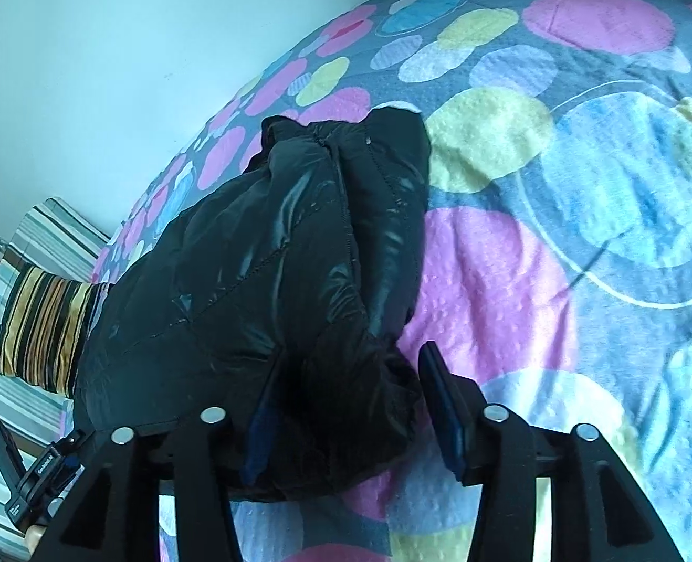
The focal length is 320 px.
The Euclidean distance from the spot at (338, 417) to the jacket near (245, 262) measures 8.2 cm.
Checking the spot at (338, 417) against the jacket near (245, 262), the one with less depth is the spot at (338, 417).
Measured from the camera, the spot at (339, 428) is 11.1 cm away.
